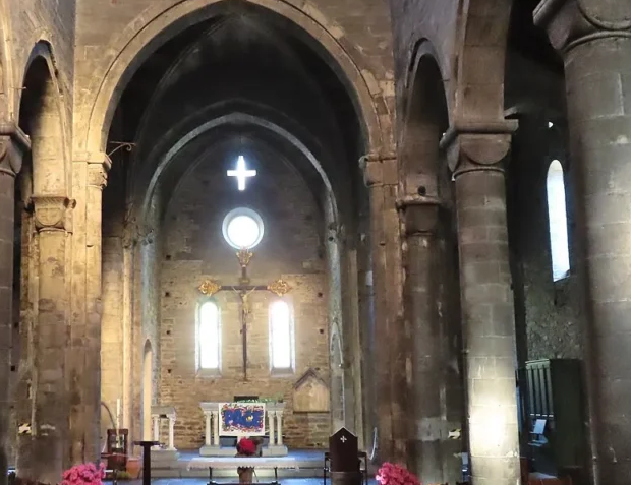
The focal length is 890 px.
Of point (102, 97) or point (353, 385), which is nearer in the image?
point (102, 97)

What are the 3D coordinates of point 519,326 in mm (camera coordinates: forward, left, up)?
(20748, -4647, -1930)

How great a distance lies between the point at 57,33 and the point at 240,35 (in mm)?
6937

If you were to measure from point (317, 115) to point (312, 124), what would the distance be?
1.09 feet

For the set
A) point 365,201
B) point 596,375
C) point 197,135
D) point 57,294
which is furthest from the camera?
point 197,135

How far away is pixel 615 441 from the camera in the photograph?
7064 millimetres

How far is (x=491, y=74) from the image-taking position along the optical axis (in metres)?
11.8

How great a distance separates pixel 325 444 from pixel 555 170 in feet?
40.6

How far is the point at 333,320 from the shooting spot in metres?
26.8

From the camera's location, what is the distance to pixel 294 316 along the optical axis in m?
28.6

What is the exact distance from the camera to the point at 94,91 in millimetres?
15463

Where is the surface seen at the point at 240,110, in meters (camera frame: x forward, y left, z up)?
(23.35, 1.97, 3.47)

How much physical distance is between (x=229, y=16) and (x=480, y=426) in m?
11.2

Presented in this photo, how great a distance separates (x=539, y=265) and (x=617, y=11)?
40.6 ft

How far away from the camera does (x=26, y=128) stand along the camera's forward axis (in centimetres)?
1484

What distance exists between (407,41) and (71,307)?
7.23 metres

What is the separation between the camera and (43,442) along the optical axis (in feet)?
45.9

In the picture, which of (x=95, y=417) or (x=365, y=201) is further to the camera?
(x=365, y=201)

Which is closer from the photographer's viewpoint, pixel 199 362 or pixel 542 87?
pixel 542 87

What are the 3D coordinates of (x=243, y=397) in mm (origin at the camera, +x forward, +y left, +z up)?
(25517, 2063, -4433)

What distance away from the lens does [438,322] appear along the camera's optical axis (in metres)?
14.7

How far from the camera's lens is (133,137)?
21658 mm

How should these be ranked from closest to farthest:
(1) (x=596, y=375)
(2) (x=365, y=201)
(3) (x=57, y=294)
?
(1) (x=596, y=375) → (3) (x=57, y=294) → (2) (x=365, y=201)
